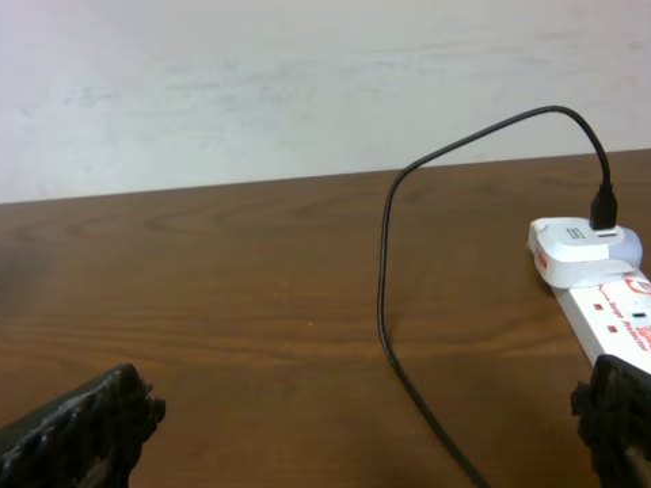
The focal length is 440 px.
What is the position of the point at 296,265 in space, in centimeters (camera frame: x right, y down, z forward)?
(-2.9, 2.1, 45.2)

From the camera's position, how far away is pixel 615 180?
1.599 feet

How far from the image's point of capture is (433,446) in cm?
26.0

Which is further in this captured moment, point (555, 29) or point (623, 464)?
point (555, 29)

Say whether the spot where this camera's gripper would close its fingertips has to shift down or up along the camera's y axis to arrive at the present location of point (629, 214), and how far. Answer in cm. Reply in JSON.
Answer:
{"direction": "up", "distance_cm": 6.4}

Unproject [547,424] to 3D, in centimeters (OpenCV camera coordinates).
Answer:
(13.5, 11.0, 25.7)

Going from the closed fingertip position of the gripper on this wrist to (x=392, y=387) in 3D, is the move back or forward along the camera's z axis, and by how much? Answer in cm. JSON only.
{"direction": "forward", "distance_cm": 20.7}

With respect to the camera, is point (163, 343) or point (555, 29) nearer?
point (163, 343)

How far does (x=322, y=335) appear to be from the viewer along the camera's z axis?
0.357 m

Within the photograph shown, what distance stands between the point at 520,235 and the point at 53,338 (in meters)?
0.453

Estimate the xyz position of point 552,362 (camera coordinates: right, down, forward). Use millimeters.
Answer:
(158, 82, 294)

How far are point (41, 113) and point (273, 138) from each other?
1.052ft

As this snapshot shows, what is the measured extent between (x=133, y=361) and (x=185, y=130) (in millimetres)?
356

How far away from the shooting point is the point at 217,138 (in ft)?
2.035

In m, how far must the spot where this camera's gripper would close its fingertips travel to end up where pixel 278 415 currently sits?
0.224

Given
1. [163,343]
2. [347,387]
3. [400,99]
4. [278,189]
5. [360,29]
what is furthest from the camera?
[278,189]

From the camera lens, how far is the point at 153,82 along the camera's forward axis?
0.588 metres

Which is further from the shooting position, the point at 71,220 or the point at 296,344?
the point at 71,220

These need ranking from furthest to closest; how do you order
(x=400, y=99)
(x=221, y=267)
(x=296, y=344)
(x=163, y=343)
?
(x=400, y=99), (x=221, y=267), (x=163, y=343), (x=296, y=344)

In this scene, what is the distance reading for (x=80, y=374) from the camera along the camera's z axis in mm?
368

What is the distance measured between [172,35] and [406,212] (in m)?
0.362

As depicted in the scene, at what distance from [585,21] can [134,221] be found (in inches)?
24.23

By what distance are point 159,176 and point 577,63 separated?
1.913 ft

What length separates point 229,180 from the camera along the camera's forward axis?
65.3 centimetres

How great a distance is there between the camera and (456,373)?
30.2cm

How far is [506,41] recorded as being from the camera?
51.3 cm

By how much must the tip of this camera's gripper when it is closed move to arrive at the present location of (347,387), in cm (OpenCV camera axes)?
(1.0, 6.6, 21.4)
